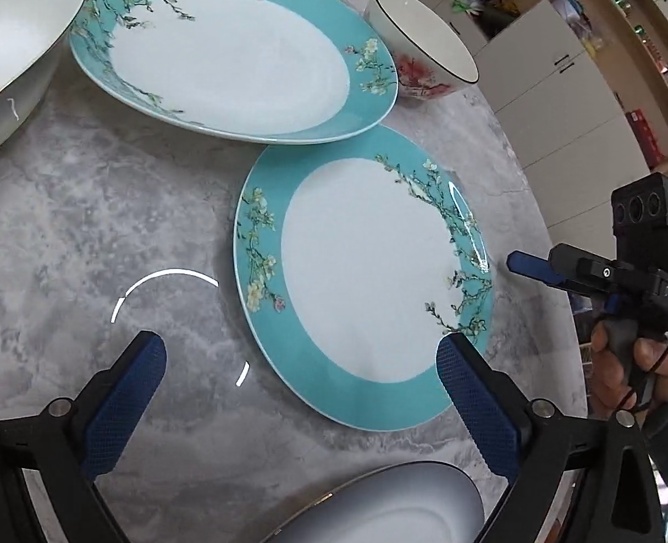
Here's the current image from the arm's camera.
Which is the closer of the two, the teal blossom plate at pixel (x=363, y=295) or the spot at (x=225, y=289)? The spot at (x=225, y=289)
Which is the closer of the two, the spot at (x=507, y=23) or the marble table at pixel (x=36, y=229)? The marble table at pixel (x=36, y=229)
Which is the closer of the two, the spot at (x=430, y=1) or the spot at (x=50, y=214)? The spot at (x=50, y=214)
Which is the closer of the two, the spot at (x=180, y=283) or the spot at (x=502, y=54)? The spot at (x=180, y=283)
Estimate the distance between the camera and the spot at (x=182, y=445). 10.7 cm
